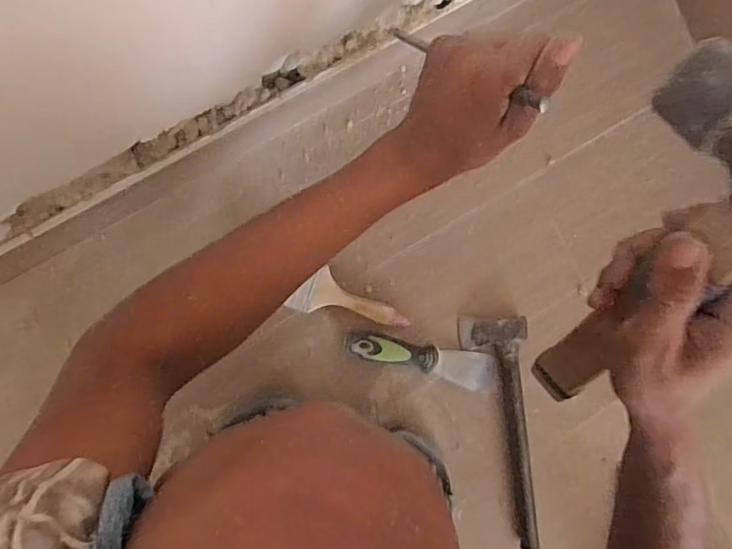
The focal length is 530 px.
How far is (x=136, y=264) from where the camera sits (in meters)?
0.585

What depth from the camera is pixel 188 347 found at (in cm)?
34.9

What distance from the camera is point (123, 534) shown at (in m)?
0.203

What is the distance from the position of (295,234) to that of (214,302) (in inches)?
2.97

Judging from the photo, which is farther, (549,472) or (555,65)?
(549,472)

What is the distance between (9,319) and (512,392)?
556 mm

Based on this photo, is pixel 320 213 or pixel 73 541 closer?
pixel 73 541

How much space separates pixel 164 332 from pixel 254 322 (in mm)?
65

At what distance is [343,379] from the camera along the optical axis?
597 mm

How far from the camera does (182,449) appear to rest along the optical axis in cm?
54.7

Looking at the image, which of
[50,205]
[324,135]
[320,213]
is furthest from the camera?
[324,135]

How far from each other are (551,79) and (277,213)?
0.197m

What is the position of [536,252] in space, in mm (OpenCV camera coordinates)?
(206, -26, 638)

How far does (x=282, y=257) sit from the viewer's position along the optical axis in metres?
0.383

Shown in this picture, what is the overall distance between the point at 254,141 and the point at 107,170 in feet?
0.537

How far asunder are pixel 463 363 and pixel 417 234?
0.524 feet

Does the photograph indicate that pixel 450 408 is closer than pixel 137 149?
No

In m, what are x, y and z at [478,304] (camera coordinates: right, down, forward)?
(0.133, 0.036, 0.624)

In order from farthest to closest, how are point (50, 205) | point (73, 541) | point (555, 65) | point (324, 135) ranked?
1. point (324, 135)
2. point (50, 205)
3. point (555, 65)
4. point (73, 541)

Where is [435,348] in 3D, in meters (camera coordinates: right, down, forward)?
(0.079, 0.085, 0.592)

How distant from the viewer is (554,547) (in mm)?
633

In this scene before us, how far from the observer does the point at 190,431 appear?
0.554 meters

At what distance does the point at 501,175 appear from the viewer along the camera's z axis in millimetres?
621
